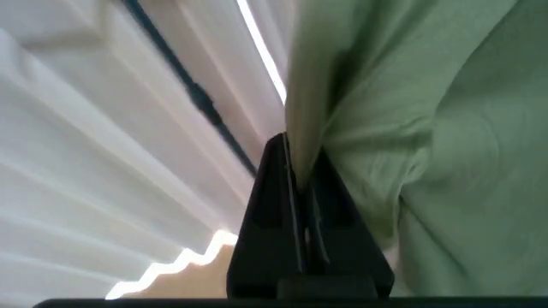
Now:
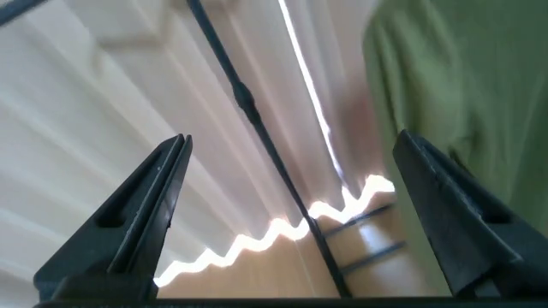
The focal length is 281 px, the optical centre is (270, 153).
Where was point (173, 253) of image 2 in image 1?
[148, 256]
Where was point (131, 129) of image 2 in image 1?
[82, 137]
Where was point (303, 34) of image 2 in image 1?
[264, 24]
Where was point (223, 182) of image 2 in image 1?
[192, 183]
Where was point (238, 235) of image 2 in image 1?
[215, 232]
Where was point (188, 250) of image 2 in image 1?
[164, 251]
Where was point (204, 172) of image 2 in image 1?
[170, 175]
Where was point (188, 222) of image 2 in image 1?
[161, 226]
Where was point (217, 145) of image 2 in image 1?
[182, 146]
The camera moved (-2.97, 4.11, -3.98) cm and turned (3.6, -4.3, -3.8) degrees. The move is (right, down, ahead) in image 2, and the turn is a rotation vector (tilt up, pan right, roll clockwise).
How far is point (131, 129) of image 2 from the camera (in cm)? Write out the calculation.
Same point in image 1: (82, 137)
Lens distortion: small
Without the rotation = (82, 137) rotated by (-3.6, 4.3, 3.8) degrees = (112, 144)
Shift in x = 112 − 131 = -19 px
Pixels from centre = 112 − 270 = -158 px
Depth = (focal length × move right − pixels from centre × move ahead) / shift = (281 × (-2.97) − (-158) × (-3.98)) / (-19) = (-834.57 − 628.84) / (-19) = -1463.41 / (-19) = 77.0 cm
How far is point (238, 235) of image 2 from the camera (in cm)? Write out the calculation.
Same point in image 1: (215, 232)
Lens distortion: small
Without the rotation = (215, 232) rotated by (-3.6, 4.3, 3.8) degrees = (230, 247)
Shift in y = 247 − 235 = 12 px
Pixels from centre = 247 − 153 = 94 px
Depth = (focal length × move down − pixels from centre × move ahead) / shift = (281 × 4.11 − 94 × (-3.98)) / 12 = (1154.91 − (-374.12)) / 12 = 1529.03 / 12 = 127.4 cm
